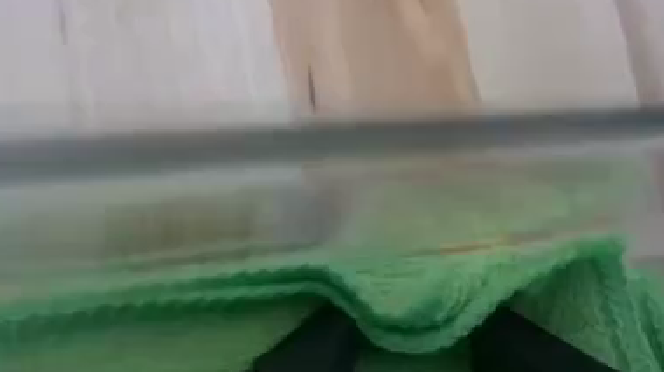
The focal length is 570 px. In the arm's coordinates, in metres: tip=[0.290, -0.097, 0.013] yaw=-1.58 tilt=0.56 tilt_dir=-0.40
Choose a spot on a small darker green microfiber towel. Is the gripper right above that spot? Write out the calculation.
Small darker green microfiber towel: at (411, 297)
Spot straight below the gripper: (413, 324)
Error right in the picture ≈ -0.003 m
Error up in the picture ≈ 0.005 m
Picture right, in the arm's axes = (cos(yaw), sin(yaw)) = (cos(-1.58), sin(-1.58)) = (-0.009, -1.000)
Picture up, in the arm's axes = (-sin(yaw), cos(yaw)) = (1.000, -0.009)
Move = error right × picture right + error up × picture up = -0.003 × (-0.009, -1.000) + 0.005 × (1.000, -0.009) = (0.005, 0.003) m
Target = tip + move = (0.290, -0.097) + (0.005, 0.003) = (0.295, -0.094) m
Length of the move = √(0.005² + 0.003²) = 0.006 m
Lined up (within 0.02 m)? 0.006 < 0.02, so yes
